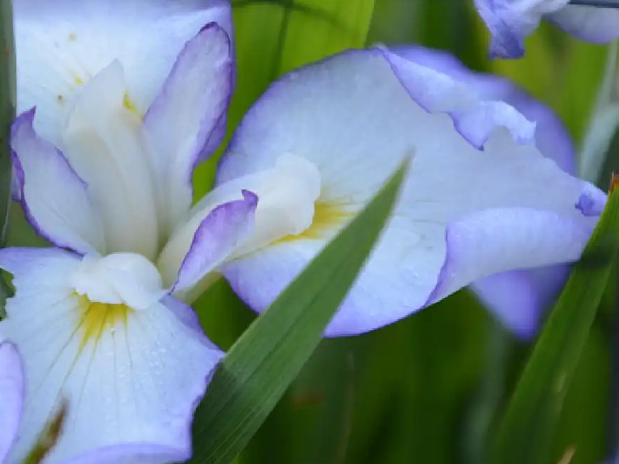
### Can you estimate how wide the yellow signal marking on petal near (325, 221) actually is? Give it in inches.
0.3in.

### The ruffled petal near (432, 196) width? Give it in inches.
2.1in.

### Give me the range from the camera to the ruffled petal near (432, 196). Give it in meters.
0.284m.

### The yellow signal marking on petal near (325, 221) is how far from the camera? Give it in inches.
11.8in.

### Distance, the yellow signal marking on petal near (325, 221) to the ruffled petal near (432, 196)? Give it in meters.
0.027m.

